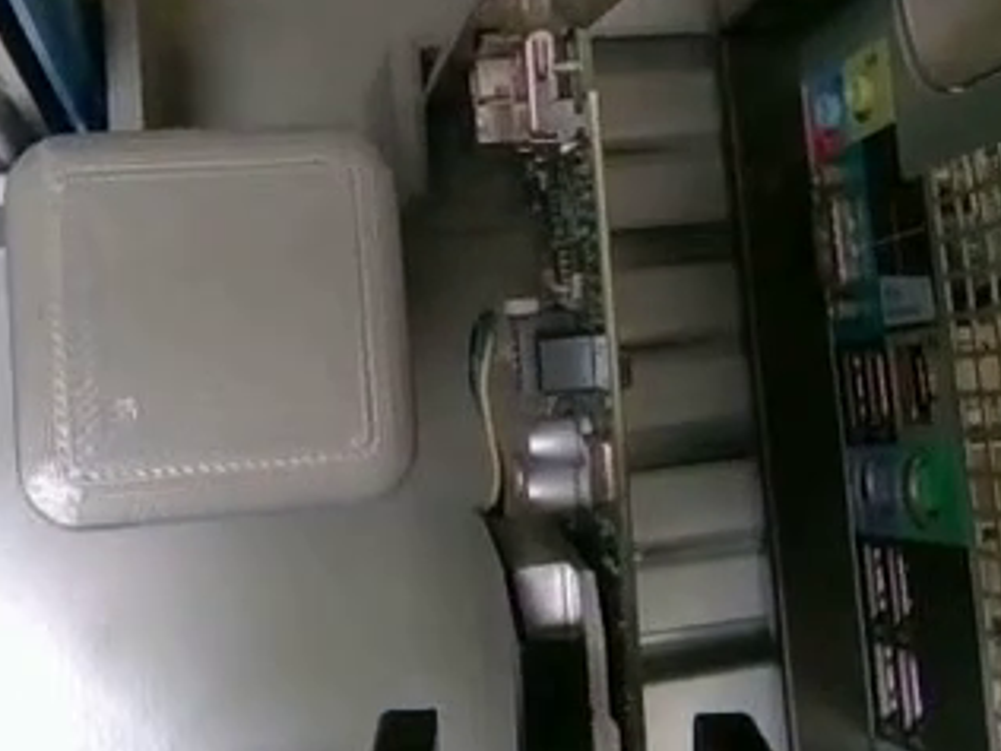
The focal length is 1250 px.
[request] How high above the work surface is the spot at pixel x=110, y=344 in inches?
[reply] 5.5 inches.
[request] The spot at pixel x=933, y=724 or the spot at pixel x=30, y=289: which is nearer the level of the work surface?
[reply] The spot at pixel x=933, y=724.
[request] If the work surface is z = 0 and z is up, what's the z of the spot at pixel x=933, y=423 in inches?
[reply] 1.8 inches.
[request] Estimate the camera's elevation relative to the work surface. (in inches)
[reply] 9.1 inches.
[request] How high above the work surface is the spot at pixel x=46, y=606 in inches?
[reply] 0.0 inches.
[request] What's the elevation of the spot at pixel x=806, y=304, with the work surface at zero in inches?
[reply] 0.6 inches.
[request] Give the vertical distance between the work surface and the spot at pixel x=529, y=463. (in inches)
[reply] 2.8 inches.
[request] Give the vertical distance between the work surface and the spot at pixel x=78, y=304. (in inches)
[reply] 5.5 inches.
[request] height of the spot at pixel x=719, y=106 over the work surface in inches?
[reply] 0.0 inches.
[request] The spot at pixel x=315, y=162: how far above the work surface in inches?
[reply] 5.5 inches.
